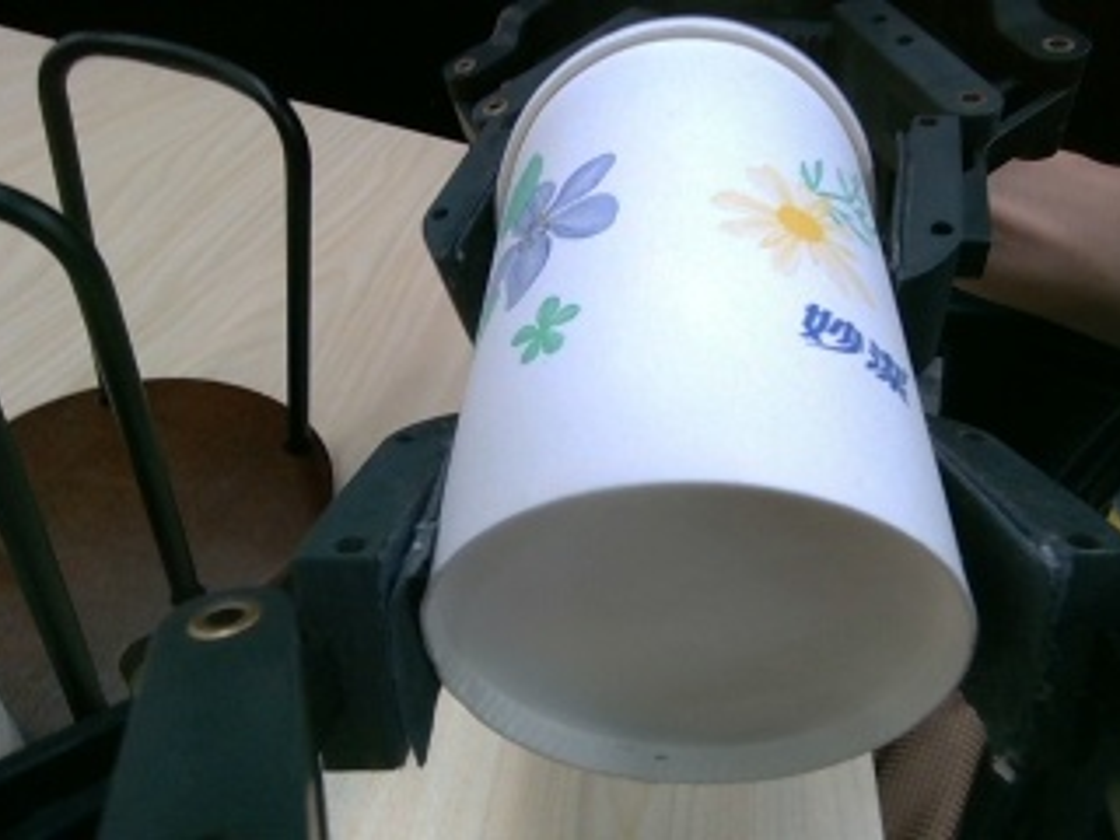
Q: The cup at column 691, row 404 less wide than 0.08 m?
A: yes
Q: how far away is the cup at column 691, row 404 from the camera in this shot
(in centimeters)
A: Close to 6.5 cm.
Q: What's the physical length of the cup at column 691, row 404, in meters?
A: 0.100 m.
